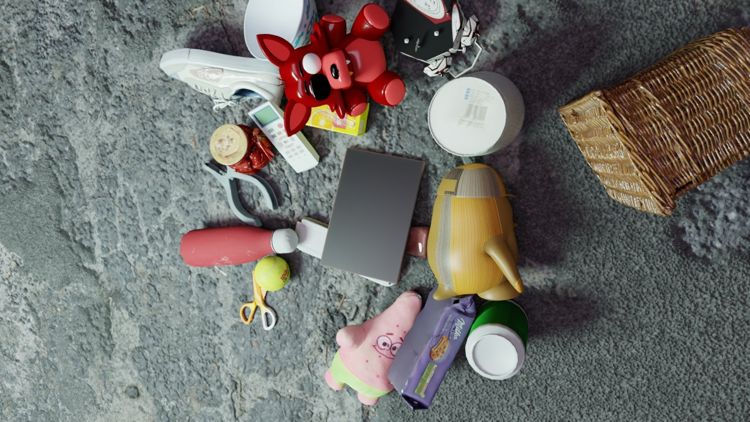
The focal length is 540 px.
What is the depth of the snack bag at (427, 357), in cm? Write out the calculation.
Edge pixels: (472, 295), (412, 409)
True size across the line of sight ≈ 21.1 cm
Size in the image = √((472 − 412)² + (409 − 295)²) = 129 px
Depth = focal length × true size / size in the image = 540 × 21.1 / 129 = 88.3 cm
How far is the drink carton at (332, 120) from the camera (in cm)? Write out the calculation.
Edge pixels: (306, 123), (367, 122)
True size across the line of sight ≈ 10.3 cm
Size in the image = √((367 − 306)² + (123 − 122)²) = 61 px
Depth = focal length × true size / size in the image = 540 × 10.3 / 61 = 91.2 cm
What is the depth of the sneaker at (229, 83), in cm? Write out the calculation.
Edge pixels: (160, 68), (283, 88)
True size across the line of sight ≈ 21.8 cm
Size in the image = √((283 − 160)² + (88 − 68)²) = 125 px
Depth = focal length × true size / size in the image = 540 × 21.8 / 125 = 94.2 cm
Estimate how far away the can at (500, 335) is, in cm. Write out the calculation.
Edge pixels: (496, 300), (496, 380)
True size across the line of sight ≈ 12.6 cm
Size in the image = 380 − 300 = 80 px
Depth = focal length × true size / size in the image = 540 × 12.6 / 80 = 85.0 cm
